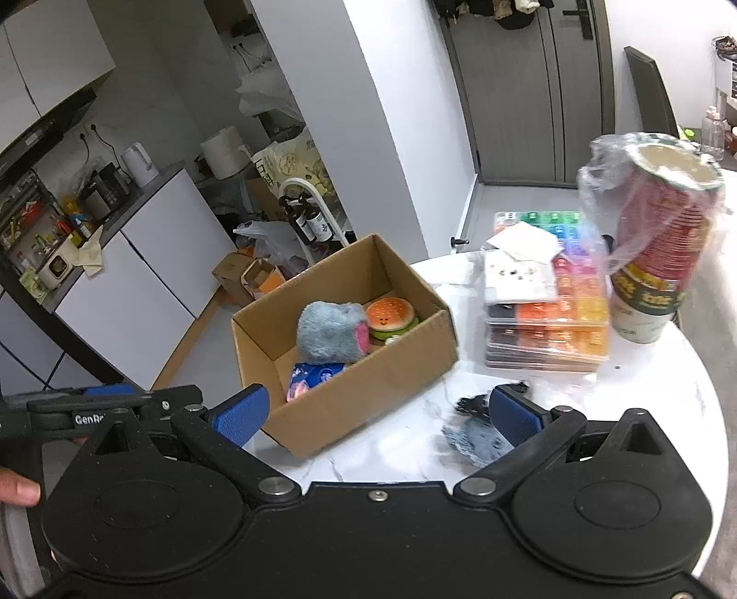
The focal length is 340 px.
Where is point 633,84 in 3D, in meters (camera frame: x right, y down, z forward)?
(1.166, -1.008, 0.990)

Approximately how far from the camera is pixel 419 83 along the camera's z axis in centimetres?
98.7

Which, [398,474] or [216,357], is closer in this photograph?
[398,474]

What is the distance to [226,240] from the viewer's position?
1769 mm

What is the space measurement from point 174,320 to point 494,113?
6.349 ft

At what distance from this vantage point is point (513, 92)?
134.1 cm

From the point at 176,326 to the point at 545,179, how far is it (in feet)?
6.917

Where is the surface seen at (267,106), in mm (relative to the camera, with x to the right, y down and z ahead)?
(-409, -727, 1063)

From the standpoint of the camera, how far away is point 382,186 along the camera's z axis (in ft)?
3.224

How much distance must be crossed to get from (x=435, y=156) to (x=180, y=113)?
5.789 feet

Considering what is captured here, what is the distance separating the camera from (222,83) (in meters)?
1.593

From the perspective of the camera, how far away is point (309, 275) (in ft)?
1.274

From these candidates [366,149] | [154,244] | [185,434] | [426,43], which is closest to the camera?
[185,434]

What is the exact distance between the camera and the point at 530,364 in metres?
0.323

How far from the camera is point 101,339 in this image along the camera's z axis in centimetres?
115.4

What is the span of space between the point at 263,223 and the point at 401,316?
1240 mm

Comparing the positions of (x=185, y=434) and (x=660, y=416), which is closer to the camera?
(x=185, y=434)

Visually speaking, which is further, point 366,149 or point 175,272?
point 175,272

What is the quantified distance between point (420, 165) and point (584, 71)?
102.0 cm

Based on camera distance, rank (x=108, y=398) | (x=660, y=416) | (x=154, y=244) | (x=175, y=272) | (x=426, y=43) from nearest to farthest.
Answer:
1. (x=108, y=398)
2. (x=660, y=416)
3. (x=426, y=43)
4. (x=154, y=244)
5. (x=175, y=272)

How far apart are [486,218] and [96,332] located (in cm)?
191.7

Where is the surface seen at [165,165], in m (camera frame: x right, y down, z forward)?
(-1.340, -0.870, 1.724)

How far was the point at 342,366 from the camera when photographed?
0.361 m
